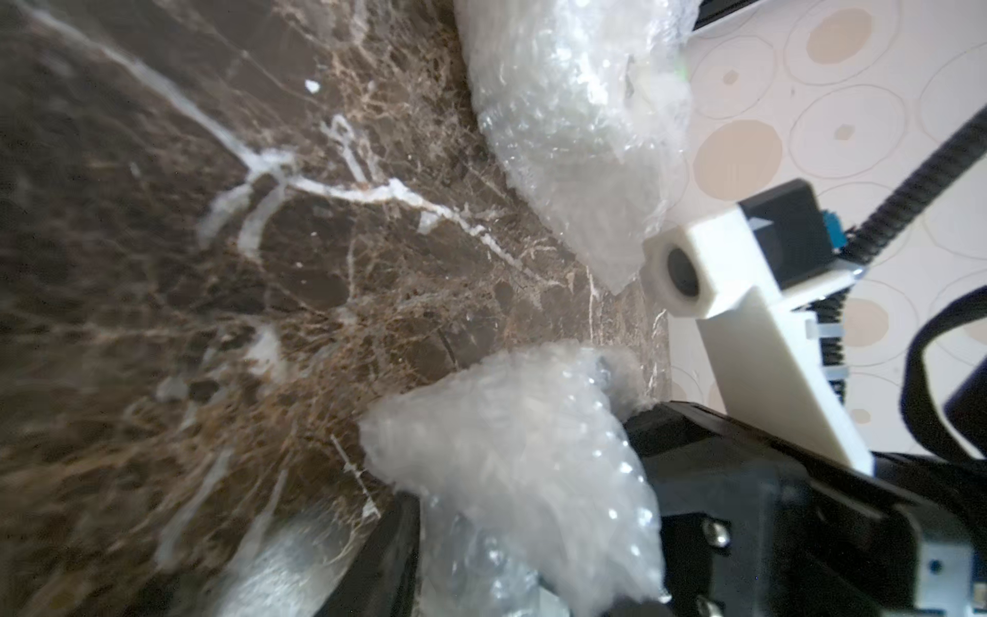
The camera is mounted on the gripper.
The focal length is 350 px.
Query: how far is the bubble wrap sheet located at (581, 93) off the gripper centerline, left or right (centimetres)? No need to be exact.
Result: Measured left/right from the fingertips, the bubble wrap sheet located at (581, 93) sits 3 cm to the right.
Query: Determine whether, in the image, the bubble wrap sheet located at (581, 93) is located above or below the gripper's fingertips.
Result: The bubble wrap sheet located at (581, 93) appears above the gripper's fingertips in the image.
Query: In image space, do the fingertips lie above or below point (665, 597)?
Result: In the shot, the fingertips are above point (665, 597).
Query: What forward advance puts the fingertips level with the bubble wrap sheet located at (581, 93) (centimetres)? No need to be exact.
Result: The approach-axis offset between the TCP and the bubble wrap sheet located at (581, 93) is 8 cm.
